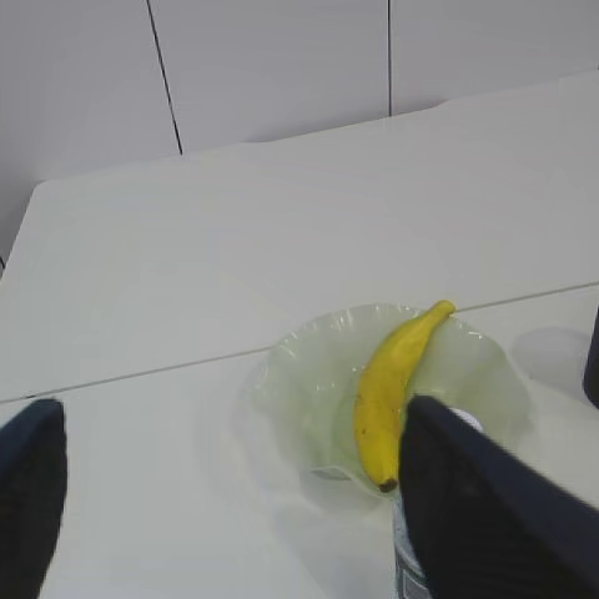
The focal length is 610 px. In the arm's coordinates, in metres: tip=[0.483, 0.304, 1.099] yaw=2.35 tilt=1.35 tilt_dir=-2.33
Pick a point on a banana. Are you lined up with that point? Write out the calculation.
Banana: at (388, 388)
Going straight down, the gripper lands: below the picture
Gap right in the picture ≈ 0.105 m
Gap up in the picture ≈ 0.308 m
Picture right, in the arm's axes = (cos(yaw), sin(yaw)) = (cos(2.35), sin(2.35)) = (-0.703, 0.711)
Picture up, in the arm's axes = (-sin(yaw), cos(yaw)) = (-0.711, -0.703)
Move = gap right × picture right + gap up × picture up = 0.105 × (-0.703, 0.711) + 0.308 × (-0.711, -0.703) = (-0.293, -0.142) m
Target = tip + move = (0.483, 0.304) + (-0.293, -0.142) = (0.190, 0.162) m
Distance to move = √((-0.293)² + (-0.142)²) = 0.326 m
Lined up (within 0.02 m)? 0.326 ≥ 0.02, so no
